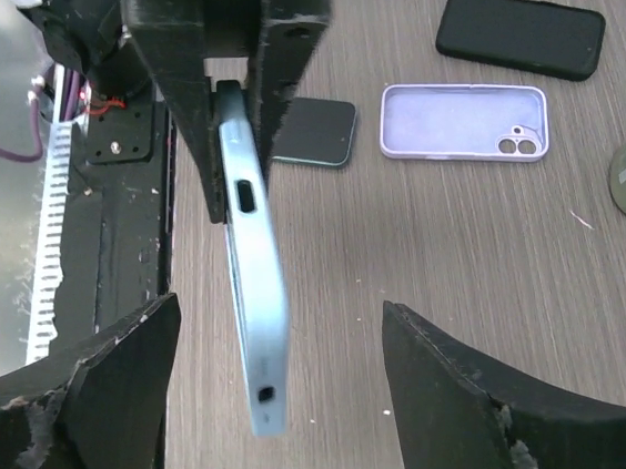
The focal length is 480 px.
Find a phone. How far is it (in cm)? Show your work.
Pixel: (538, 37)
Endpoints: (442, 17), (601, 49)
Apparent size = √((601 − 442)² + (49 − 17)²) = 162 px
True size ≈ 15.1 cm
Depth = focal length × true size ÷ apparent size = 480 × 15.1 ÷ 162 = 44.7 cm
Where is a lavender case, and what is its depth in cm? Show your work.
Pixel: (446, 121)
Endpoints: (381, 120), (547, 124)
Apparent size = √((547 − 381)² + (124 − 120)²) = 166 px
True size ≈ 15.4 cm
Depth = focal length × true size ÷ apparent size = 480 × 15.4 ÷ 166 = 44.5 cm
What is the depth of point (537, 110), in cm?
45.0
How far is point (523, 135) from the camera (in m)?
0.445
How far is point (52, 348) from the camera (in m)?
0.446
